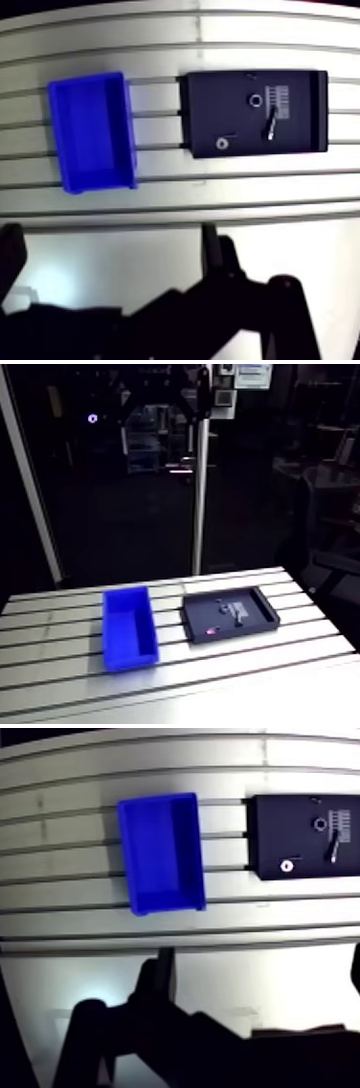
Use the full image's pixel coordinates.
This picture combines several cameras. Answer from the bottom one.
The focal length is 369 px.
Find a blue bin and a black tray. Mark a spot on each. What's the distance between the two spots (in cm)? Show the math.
Blue bin: pixel (160, 852), depth ≈ 54.0 cm
Black tray: pixel (275, 818), depth ≈ 52.3 cm
Gap across the image ≈ 17.7 cm
Depth gap = 54.0 - 52.3 = 1.7 cm
Straight-line distance = √(gap across the image² + depth gap²) = √(17.7² + 1.7²) = 17.8 cm
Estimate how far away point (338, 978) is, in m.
0.604
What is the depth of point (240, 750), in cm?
49.9
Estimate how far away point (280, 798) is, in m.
0.515
